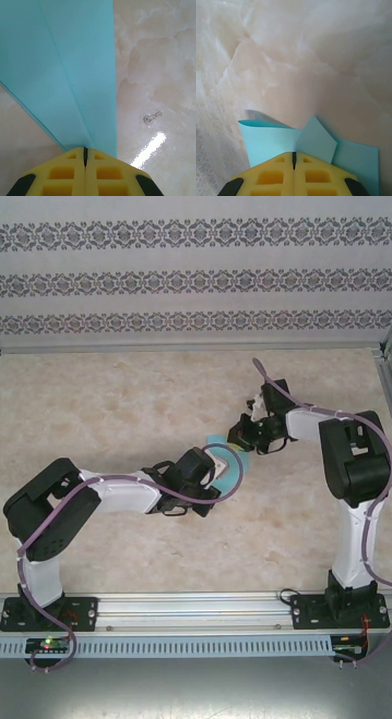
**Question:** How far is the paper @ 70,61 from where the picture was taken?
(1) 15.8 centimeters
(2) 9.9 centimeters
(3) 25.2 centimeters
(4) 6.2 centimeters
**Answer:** 2

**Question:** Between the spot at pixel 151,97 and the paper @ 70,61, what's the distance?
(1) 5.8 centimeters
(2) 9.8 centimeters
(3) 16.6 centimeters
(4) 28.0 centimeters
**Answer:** 1

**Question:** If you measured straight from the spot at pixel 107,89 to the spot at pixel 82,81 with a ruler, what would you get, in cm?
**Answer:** 1.7 centimeters.

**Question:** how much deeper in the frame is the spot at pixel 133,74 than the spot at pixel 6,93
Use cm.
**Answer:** 2.1 centimeters.

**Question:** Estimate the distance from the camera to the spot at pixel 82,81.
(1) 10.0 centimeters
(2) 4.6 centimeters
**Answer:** 1

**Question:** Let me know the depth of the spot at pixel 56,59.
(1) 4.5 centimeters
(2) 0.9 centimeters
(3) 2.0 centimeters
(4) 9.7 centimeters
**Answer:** 4

